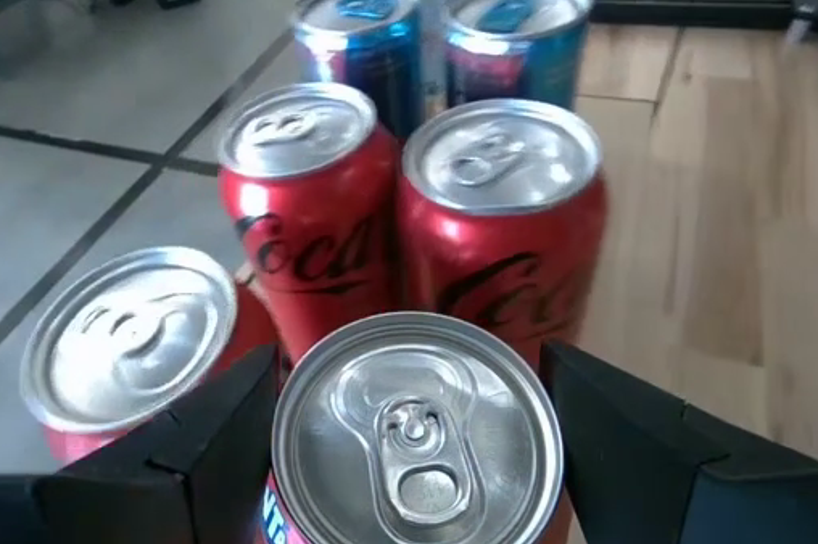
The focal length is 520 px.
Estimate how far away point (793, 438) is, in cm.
24.6
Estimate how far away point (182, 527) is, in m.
0.062
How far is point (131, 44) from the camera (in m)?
2.727
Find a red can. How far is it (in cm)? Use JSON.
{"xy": [504, 187], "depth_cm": 14.0}
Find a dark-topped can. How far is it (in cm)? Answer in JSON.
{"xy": [353, 21], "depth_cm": 19.6}
